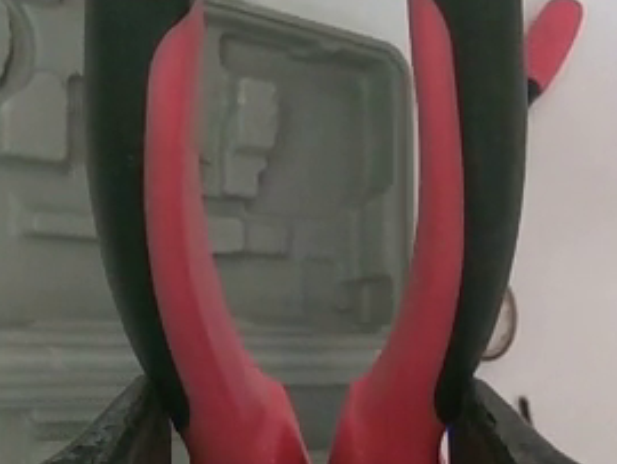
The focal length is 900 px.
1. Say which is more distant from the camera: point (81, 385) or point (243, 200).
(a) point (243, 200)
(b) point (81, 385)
a
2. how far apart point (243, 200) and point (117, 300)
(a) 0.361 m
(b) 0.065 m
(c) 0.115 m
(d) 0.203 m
d
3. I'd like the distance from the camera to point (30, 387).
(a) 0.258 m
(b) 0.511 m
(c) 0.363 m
a
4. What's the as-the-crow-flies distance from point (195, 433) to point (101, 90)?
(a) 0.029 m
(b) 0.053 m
b
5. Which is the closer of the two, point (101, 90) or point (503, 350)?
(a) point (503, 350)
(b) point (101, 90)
b
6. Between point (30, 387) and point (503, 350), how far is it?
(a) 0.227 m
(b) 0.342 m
a
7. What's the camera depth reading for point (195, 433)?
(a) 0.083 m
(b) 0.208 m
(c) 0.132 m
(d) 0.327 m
c
